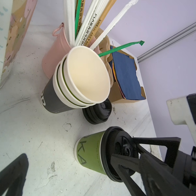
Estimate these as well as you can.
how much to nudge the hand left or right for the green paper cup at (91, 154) Relative to the jaws, the side-to-side position of the green paper cup at (91, 154) is 1.0 centimetres right.
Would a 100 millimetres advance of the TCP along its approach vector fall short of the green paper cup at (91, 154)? Nope.
